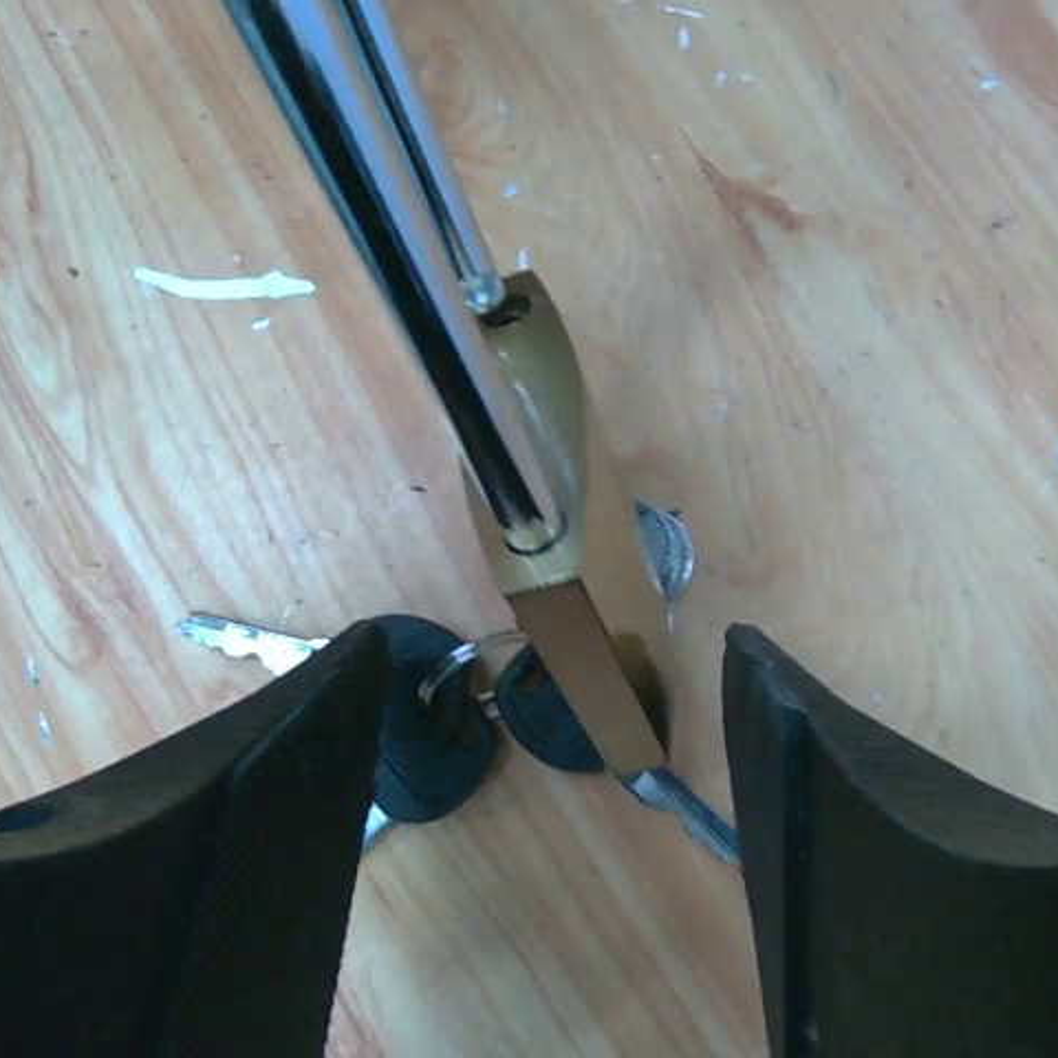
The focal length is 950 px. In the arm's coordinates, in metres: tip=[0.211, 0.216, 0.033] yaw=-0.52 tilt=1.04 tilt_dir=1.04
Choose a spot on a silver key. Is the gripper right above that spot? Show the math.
Silver key: pixel (671, 792)
Spot straight below the gripper: (556, 648)
Offset right in the image ≈ 0.019 m
Offset up in the image ≈ -0.024 m
Image right, in the arm's axes = (cos(yaw), sin(yaw)) = (cos(-0.52), sin(-0.52)) = (0.868, -0.497)
Image up, in the arm's axes = (-sin(yaw), cos(yaw)) = (0.497, 0.868)
Move = offset right × image right + offset up × image up = 0.019 × (0.868, -0.497) + (-0.024) × (0.497, 0.868) = (0.005, -0.030) m
Target = tip + move = (0.211, 0.216) + (0.005, -0.030) = (0.216, 0.186) m
Length of the move = √(0.005² + (-0.030)²) = 0.030 m
Lined up (within 0.02 m)? 0.030 ≥ 0.02, so no
